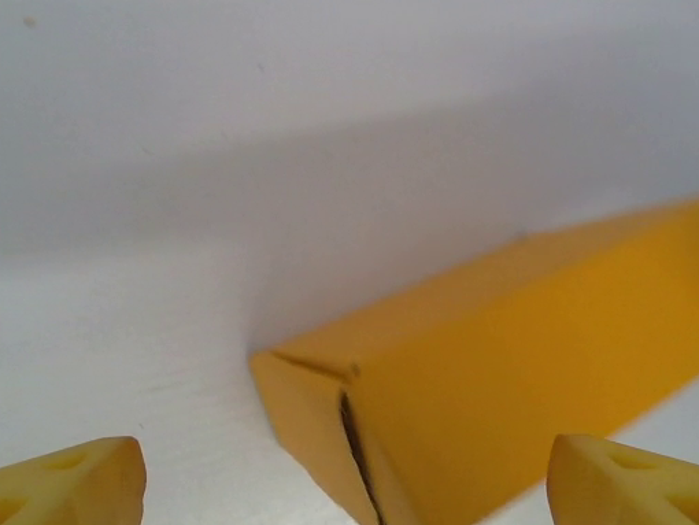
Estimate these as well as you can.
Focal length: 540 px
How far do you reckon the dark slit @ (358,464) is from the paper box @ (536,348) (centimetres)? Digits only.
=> 5.4
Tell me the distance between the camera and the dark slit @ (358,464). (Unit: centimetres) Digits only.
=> 13.1
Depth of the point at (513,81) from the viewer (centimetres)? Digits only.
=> 29.2
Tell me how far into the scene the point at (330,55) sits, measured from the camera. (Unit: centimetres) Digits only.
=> 24.8
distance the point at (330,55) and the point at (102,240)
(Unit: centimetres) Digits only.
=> 13.1
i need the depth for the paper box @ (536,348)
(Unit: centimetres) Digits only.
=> 13.9
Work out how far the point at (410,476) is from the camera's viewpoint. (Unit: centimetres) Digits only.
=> 11.6
